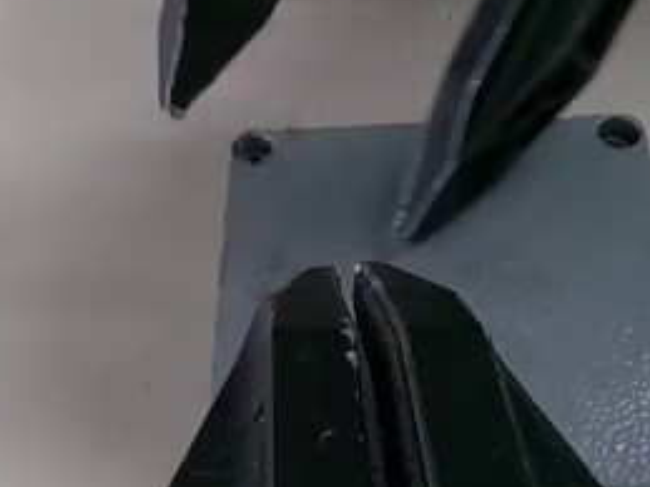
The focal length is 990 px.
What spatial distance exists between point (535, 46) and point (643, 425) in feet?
0.196

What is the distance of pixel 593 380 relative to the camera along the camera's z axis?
0.152 m

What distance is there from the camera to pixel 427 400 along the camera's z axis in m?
0.070

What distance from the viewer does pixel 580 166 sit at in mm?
170

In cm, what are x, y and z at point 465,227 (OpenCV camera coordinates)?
(2.3, -0.3, 16.5)

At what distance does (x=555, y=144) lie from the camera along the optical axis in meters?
0.172

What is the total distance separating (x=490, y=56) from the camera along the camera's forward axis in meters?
0.156

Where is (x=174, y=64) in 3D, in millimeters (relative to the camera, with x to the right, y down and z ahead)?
(-29, -35, 190)

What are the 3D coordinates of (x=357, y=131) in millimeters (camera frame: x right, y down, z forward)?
(6, -20, 176)

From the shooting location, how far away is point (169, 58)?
0.191m

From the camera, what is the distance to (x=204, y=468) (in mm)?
67

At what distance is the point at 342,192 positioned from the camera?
0.170 m

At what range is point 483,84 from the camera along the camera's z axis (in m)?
0.156
